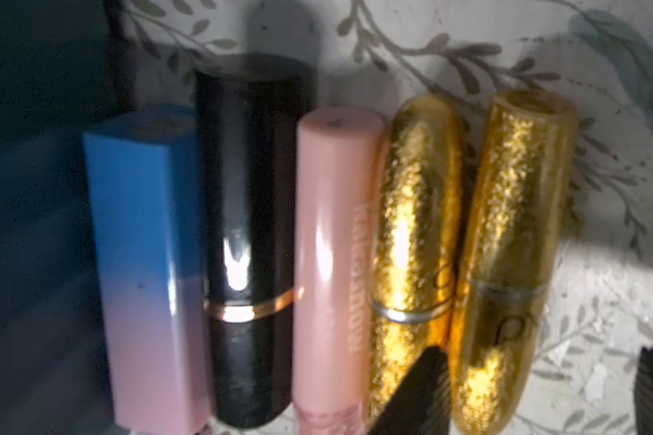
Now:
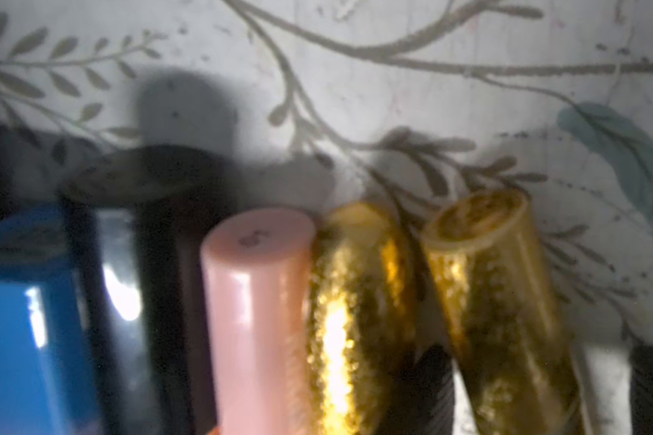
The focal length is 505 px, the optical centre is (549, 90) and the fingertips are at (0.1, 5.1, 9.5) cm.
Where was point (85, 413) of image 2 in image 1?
[193, 264]
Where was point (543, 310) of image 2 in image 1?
[564, 189]
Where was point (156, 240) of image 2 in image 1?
[261, 119]
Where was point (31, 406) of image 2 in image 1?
[153, 253]
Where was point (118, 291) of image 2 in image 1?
[232, 154]
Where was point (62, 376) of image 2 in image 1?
[178, 229]
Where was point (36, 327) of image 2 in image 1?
[164, 185]
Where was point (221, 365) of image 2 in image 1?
[303, 227]
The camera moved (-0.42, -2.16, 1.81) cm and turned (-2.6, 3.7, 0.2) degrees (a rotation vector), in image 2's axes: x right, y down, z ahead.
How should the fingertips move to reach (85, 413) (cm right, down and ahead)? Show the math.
In image 1: (193, 264)
Lens distortion: small
Corrected for the turn = (193, 264) rotated by (2.6, -3.7, -0.2) degrees = (148, 248)
Shift in y = 248 - 413 = -165 px
Pixels from centre = 248 - 90 = 158 px
Depth = (focal length * move down - pixels from centre * move ahead) / shift = (505 * (-2.16) - 158 * 1.81) / (-165) = (-1090.8 - 285.98) / (-165) = -1376.78 / (-165) = 8.3 cm
Right of the camera: about -7.6 cm
Down from the camera: about 5.0 cm
Offset = (right, down, depth) - fingertips = (-7.6, 5.0, 8.3) - (0.1, 5.1, 9.5) = (-7.7, -0.1, -1.2) cm
Between the fingers? no
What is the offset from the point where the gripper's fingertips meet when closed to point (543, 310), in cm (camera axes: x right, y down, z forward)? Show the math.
In image 1: (564, 189)
Lens distortion: small
Corrected for the turn = (564, 189) rotated by (2.6, -3.7, -0.2) degrees = (532, 165)
Shift in y = 165 - 310 = -145 px
Pixels from centre = 165 - 90 = 75 px
Depth = (focal length * move down - pixels from centre * move ahead) / shift = (505 * (-2.16) - 75 * 1.81) / (-145) = (-1090.8 - 135.75) / (-145) = -1226.55 / (-145) = 8.5 cm
Right of the camera: about -0.1 cm
Down from the camera: about 3.5 cm
Offset = (right, down, depth) - fingertips = (-0.1, 3.5, 8.5) - (0.1, 5.1, 9.5) = (-0.2, -1.6, -1.0) cm
Between the fingers? no
